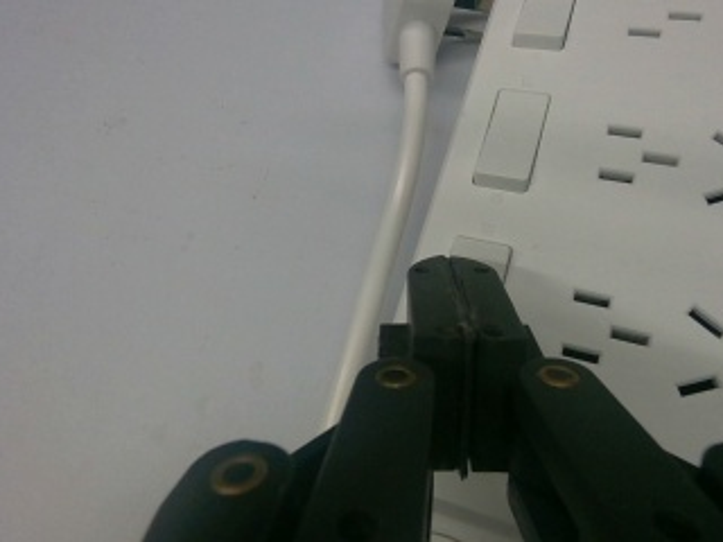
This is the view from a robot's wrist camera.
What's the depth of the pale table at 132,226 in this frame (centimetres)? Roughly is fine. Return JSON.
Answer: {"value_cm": 18}
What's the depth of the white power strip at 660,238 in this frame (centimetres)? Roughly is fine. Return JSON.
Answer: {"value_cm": 10}
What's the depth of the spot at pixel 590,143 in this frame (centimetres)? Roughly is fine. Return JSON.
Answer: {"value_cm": 12}
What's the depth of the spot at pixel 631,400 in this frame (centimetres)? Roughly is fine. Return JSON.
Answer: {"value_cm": 10}
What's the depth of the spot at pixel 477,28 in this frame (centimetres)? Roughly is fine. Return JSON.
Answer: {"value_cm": 16}
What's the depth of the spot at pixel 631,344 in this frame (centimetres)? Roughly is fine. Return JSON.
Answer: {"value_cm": 10}
